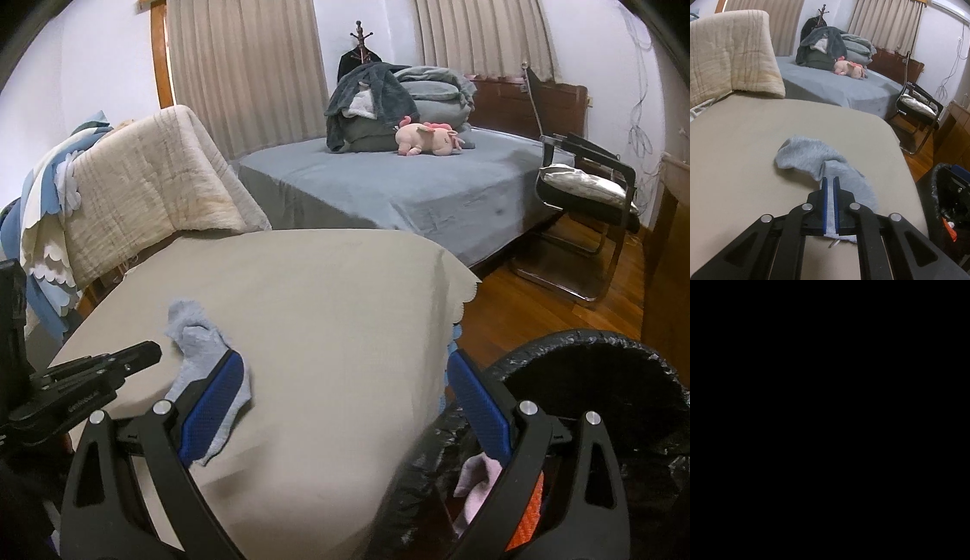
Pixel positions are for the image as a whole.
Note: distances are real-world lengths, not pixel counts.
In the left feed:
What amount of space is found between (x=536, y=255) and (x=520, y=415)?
1.372 meters

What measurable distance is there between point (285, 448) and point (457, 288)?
0.926 feet

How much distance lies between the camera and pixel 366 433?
0.545ft

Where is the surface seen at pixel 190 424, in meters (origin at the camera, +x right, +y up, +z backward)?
(-0.049, -0.045, -0.064)

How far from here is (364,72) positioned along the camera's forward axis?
1089 millimetres

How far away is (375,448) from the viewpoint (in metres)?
0.156

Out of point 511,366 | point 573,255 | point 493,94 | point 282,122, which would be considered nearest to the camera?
point 511,366

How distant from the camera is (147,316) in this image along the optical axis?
302 mm

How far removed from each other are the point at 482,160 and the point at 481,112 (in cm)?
158.0

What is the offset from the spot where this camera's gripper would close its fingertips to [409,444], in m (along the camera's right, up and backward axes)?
(0.044, -0.079, -0.030)

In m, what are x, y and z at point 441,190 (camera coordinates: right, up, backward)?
(0.269, 0.262, -0.682)

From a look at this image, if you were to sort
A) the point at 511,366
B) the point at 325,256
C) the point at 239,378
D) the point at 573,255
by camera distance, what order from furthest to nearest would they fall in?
the point at 573,255, the point at 325,256, the point at 511,366, the point at 239,378

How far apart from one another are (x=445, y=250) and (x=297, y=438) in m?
0.298

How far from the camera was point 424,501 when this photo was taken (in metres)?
0.108

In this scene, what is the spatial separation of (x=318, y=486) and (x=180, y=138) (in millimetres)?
563

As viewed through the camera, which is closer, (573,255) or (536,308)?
(536,308)

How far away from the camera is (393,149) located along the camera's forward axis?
4.007ft

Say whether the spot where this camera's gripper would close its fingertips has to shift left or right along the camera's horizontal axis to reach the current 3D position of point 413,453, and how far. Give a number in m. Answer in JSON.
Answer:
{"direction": "right", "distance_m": 0.041}

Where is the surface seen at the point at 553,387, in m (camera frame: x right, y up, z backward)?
(0.189, -0.096, -0.172)

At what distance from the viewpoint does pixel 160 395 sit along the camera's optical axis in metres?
0.199

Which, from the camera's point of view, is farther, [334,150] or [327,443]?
[334,150]

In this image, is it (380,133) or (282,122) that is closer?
(380,133)

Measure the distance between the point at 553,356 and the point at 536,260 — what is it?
1170 millimetres

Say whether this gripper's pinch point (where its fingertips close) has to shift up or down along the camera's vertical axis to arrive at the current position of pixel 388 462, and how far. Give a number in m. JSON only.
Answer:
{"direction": "down", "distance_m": 0.085}

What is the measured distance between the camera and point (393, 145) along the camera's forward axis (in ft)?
3.926

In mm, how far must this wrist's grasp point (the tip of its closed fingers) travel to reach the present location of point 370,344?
105

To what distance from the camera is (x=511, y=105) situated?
153.8 centimetres
